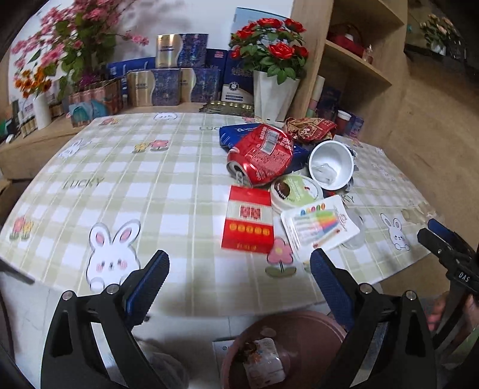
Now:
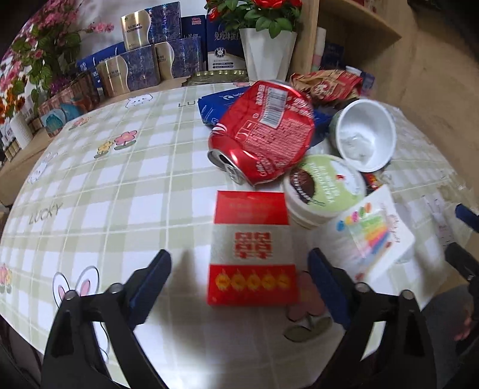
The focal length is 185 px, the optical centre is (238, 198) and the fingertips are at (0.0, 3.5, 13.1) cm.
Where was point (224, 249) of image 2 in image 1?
[234, 212]
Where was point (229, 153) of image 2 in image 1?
[241, 164]
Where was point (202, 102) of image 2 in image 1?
[222, 130]
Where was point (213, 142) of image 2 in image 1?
[231, 156]
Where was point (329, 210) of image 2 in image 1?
[296, 203]
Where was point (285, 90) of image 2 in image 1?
[278, 132]
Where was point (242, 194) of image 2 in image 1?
[245, 188]
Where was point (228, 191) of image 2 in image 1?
[237, 186]
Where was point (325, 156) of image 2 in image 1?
[300, 176]
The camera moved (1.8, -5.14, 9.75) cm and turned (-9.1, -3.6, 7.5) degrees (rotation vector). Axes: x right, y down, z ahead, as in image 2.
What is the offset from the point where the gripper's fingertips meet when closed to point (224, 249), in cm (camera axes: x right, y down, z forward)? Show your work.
In image 1: (234, 212)
Lens distortion: small
Corrected for the turn = (234, 212) rotated by (9.1, 3.6, -7.5) degrees = (246, 182)
Shift in y = 182 - 249 = -67 px
Pixels from centre = 182 - 198 = -16 px
Depth = (focal length * move down - pixels from centre * move ahead) / shift = (185 * (-5.14) - (-16) * 9.75) / (-67) = (-950.9 - (-156)) / (-67) = -794.9 / (-67) = 11.9 cm
Right of the camera = (x - centre x) * depth / focal length = (224 - 238) * 11.9 / 185 = -0.9 cm
Down from the camera = (y - centre y) * depth / focal length = (249 - 198) * 11.9 / 185 = 3.3 cm
From the fingertips = (right, down, depth) - fingertips = (-0.9, 3.3, 11.9) - (0.0, 3.5, 13.1) = (-0.9, -0.2, -1.2) cm
Between the fingers? yes
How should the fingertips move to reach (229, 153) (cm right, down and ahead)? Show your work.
In image 1: (241, 164)
Lens distortion: small
Corrected for the turn = (241, 164) rotated by (9.1, 3.6, -7.5) degrees = (246, 132)
Shift in y = 132 - 153 = -21 px
Pixels from centre = 132 - 198 = -66 px
Depth = (focal length * move down - pixels from centre * move ahead) / shift = (185 * (-5.14) - (-66) * 9.75) / (-21) = (-950.9 - (-643.5)) / (-21) = -307.4 / (-21) = 14.6 cm
Right of the camera = (x - centre x) * depth / focal length = (229 - 238) * 14.6 / 185 = -0.7 cm
Down from the camera = (y - centre y) * depth / focal length = (153 - 198) * 14.6 / 185 = -3.6 cm
From the fingertips = (right, down, depth) - fingertips = (-0.7, -3.6, 14.6) - (0.0, 3.5, 13.1) = (-0.7, -7.1, 1.5) cm
Between the fingers? no
